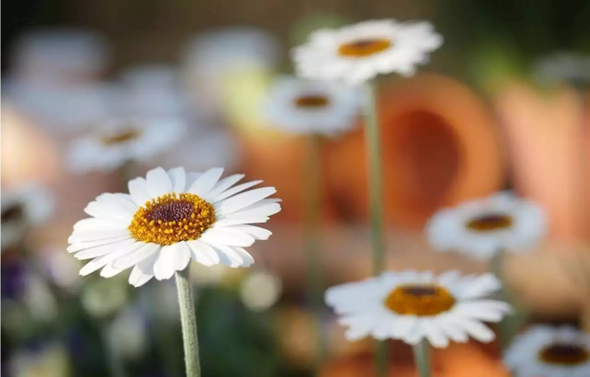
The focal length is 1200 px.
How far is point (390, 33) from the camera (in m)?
0.379
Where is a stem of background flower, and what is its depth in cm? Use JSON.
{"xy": [314, 240], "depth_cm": 49.9}
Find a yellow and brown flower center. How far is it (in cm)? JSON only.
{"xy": [172, 219], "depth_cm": 27.9}
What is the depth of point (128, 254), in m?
0.271
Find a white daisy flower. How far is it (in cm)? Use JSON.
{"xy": [173, 224], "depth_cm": 27.7}
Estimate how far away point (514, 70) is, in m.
0.686
